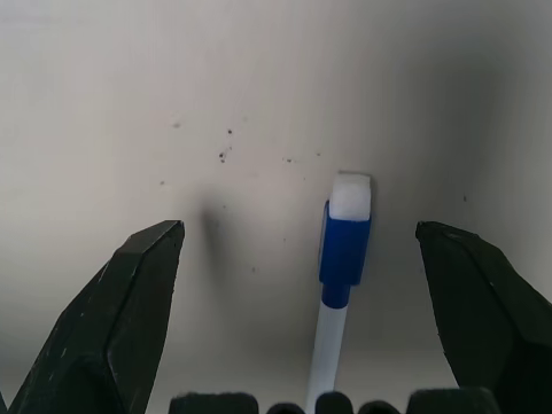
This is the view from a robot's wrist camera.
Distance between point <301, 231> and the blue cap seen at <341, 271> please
17 mm
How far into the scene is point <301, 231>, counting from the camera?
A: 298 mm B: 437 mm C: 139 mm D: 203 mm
C
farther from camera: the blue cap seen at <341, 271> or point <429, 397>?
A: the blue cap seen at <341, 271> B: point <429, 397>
A
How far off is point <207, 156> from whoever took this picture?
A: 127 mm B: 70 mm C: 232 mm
A
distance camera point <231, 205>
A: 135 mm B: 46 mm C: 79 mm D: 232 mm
A
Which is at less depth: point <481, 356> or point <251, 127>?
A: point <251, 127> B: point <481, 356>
B
